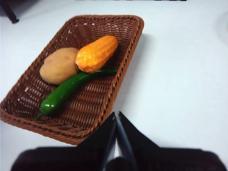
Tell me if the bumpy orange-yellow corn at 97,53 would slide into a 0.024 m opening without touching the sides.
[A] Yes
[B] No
B
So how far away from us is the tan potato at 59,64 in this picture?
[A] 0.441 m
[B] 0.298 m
B
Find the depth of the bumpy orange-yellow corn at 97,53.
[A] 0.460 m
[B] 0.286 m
B
